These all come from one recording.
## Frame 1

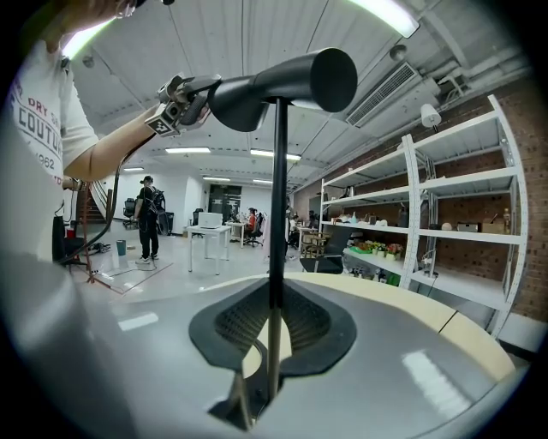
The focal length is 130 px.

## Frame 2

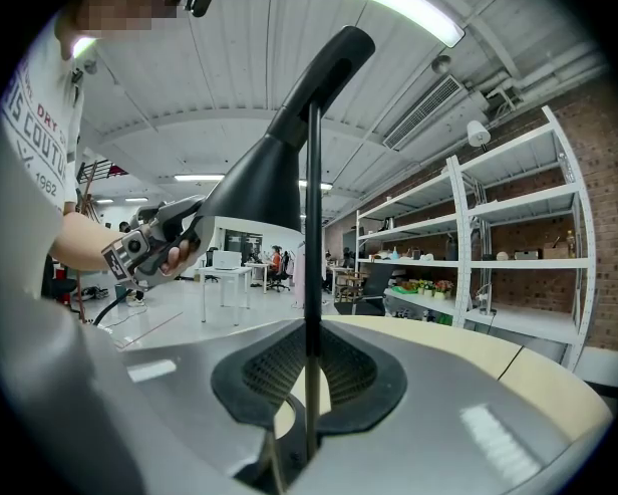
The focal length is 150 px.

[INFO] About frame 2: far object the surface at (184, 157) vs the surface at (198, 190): The surface at (198, 190).
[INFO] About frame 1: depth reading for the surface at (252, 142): 2.98 m.
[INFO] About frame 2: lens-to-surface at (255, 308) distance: 2.66 m.
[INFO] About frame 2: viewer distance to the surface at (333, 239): 4.99 m.
